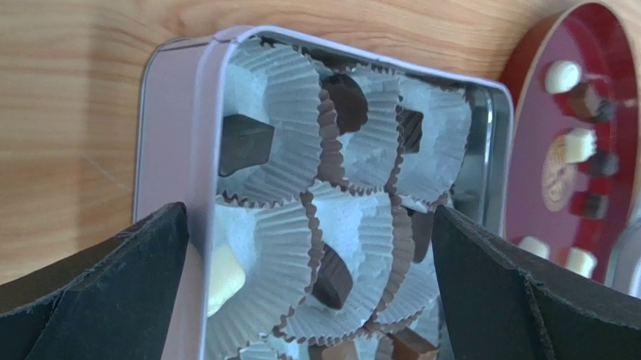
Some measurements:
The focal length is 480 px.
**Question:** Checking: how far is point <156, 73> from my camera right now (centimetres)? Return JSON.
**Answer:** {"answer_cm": 17.1}

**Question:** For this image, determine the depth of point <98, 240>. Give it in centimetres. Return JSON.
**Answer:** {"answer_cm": 17.7}

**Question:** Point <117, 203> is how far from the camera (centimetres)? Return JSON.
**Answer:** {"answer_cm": 18.0}

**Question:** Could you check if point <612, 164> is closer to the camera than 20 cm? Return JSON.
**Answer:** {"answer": false}

